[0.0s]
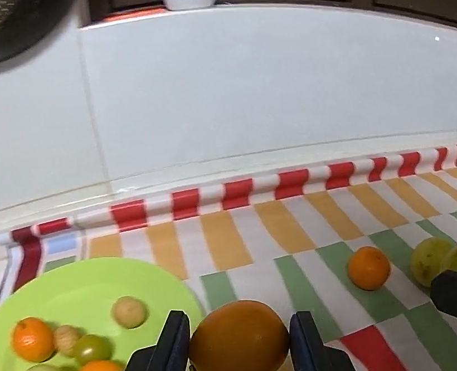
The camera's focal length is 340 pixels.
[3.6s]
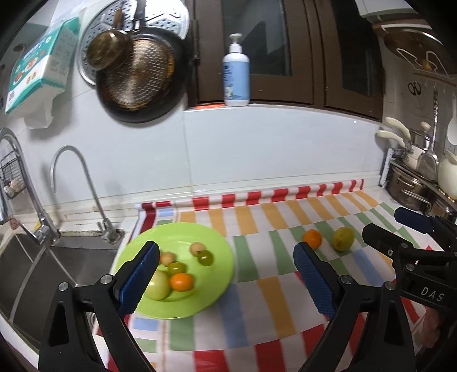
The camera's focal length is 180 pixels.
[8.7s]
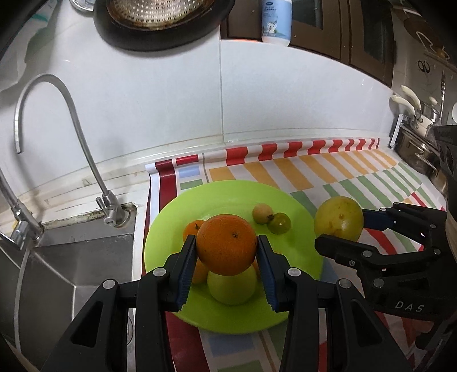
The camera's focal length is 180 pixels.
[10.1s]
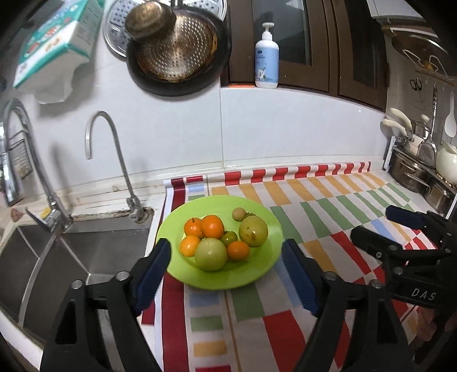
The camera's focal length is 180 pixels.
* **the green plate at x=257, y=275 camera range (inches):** 9
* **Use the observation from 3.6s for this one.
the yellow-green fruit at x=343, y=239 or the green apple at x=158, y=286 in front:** green apple
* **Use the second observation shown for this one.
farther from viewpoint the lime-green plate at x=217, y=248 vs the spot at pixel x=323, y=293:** lime-green plate at x=217, y=248
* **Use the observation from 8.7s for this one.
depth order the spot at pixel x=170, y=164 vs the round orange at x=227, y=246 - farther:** spot at pixel x=170, y=164
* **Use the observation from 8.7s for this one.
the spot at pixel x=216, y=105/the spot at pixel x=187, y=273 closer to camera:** spot at pixel x=187, y=273
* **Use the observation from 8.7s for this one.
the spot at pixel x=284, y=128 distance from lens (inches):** 14
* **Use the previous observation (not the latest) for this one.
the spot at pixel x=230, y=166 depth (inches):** 14
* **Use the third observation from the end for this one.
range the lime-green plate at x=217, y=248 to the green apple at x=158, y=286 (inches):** 5
